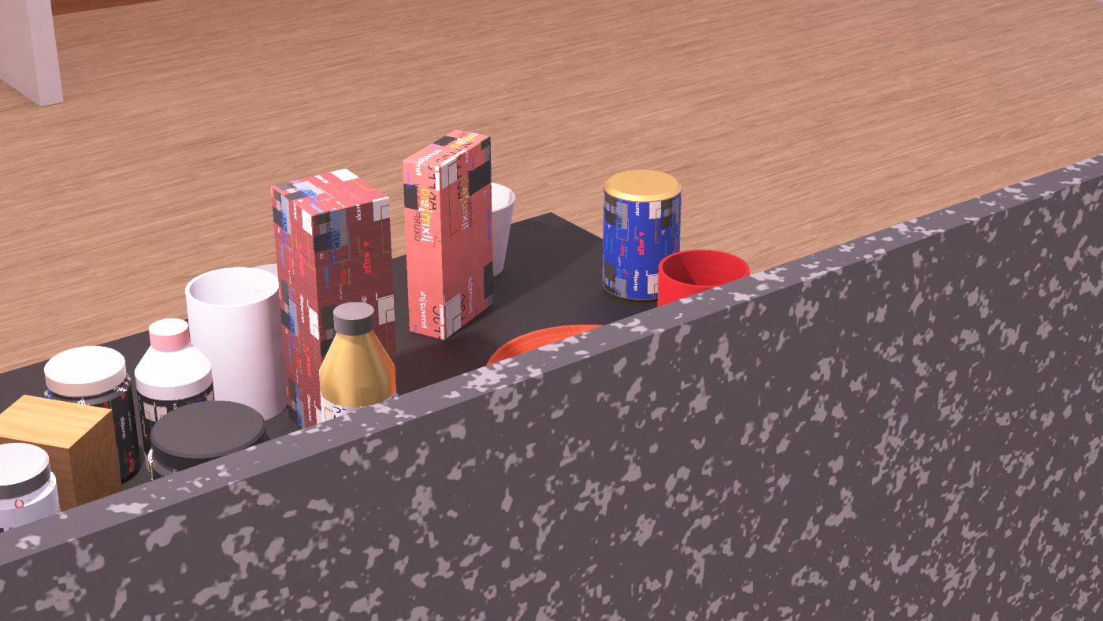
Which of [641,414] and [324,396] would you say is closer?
[641,414]

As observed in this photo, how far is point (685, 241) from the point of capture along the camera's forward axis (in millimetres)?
3479

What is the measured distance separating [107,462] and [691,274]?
0.549 metres

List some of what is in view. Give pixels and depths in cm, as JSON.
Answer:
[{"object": "mug", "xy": [240, 336], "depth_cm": 143.3}, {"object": "can", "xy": [639, 231], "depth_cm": 164.3}]

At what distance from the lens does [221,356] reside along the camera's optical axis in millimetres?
1440

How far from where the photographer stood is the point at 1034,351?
37.79 inches

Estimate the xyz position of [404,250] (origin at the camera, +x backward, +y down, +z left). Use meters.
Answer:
(-3.444, -0.119, 0.289)

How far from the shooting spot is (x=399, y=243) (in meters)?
3.475

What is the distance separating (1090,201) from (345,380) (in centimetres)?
57.4

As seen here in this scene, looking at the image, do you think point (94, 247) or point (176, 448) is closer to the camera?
point (176, 448)

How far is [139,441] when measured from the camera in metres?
1.444

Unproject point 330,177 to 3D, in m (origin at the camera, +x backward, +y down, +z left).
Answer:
(-1.402, -0.106, 0.177)

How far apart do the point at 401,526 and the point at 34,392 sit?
890mm

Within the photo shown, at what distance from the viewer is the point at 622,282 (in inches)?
65.83

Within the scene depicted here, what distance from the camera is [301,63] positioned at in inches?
177.19

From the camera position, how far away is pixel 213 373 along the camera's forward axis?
1449mm

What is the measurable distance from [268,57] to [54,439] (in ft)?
11.021

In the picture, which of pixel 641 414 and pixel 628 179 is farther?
pixel 628 179
